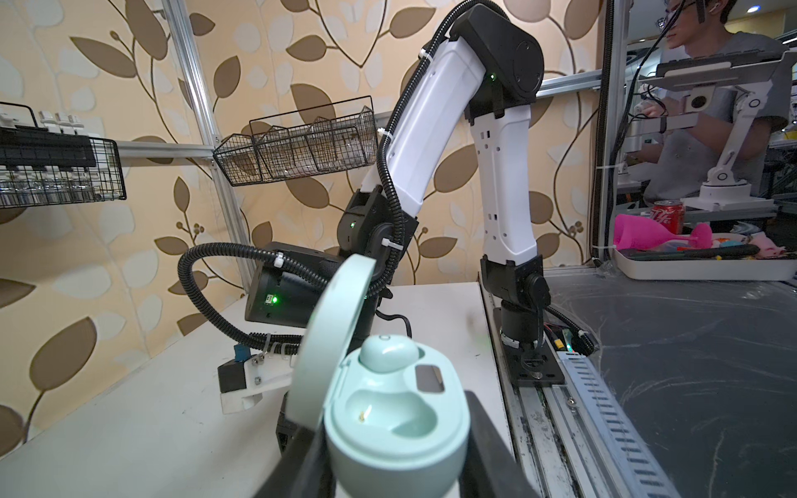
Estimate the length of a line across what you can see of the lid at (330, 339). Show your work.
Real size: about 1.1 cm
Opposite edges: (306, 330), (348, 346)
Apparent size = sqrt((348 - 306)^2 + (346 - 330)^2) = 45 px
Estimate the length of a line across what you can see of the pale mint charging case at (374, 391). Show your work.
Real size: about 3.9 cm
Opposite edges: (325, 429), (432, 348)
Apparent size = sqrt((432 - 325)^2 + (429 - 348)^2) = 134 px
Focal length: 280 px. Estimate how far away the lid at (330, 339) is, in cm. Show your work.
Depth = focal length * real size / apparent size = 280 * 1.1 / 45 = 6.8 cm
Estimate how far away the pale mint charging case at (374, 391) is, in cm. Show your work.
Depth = focal length * real size / apparent size = 280 * 3.9 / 134 = 8.1 cm
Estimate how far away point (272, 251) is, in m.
0.249
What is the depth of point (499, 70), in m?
0.303
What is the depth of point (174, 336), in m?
0.676
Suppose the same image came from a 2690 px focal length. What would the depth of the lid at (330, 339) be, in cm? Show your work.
Depth = focal length * real size / apparent size = 2690 * 1.1 / 45 = 65.8 cm
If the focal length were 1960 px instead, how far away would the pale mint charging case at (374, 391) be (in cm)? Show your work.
Depth = focal length * real size / apparent size = 1960 * 3.9 / 134 = 57.0 cm
